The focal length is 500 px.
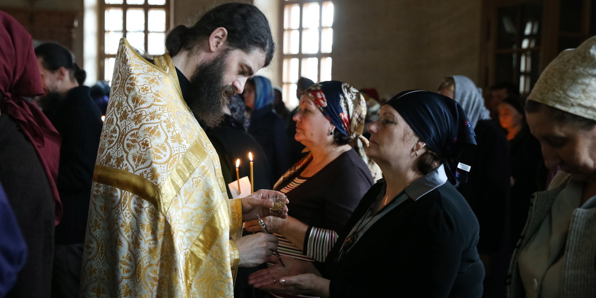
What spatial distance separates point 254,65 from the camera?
212 cm

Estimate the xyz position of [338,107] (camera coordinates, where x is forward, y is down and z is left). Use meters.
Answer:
(3.05, -0.25, -0.25)

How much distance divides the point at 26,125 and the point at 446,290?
1.51 metres

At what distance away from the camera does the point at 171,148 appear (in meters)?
1.64

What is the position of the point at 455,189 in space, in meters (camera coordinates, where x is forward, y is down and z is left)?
(2.06, 0.17, -0.64)

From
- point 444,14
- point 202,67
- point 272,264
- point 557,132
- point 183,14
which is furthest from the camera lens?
point 183,14

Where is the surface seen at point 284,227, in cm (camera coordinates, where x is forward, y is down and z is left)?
(267, 42, 7)

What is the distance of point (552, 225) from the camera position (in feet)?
5.45

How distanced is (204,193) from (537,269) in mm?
1113

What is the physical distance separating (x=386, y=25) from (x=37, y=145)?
9.81 m

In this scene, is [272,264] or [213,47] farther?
[272,264]

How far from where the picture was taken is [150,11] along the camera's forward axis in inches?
502

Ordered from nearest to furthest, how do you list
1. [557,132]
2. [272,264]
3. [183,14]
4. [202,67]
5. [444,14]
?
[557,132]
[202,67]
[272,264]
[444,14]
[183,14]

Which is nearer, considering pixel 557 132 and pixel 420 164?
pixel 557 132

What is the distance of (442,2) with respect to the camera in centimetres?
946

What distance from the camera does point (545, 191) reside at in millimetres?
1762

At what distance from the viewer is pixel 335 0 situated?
36.8 feet

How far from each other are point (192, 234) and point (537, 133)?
115 cm

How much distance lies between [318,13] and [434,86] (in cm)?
386

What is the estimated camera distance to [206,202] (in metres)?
1.69

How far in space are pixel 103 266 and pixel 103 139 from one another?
43 centimetres

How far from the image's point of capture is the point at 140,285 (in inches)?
63.2

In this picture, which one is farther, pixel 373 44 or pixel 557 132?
pixel 373 44
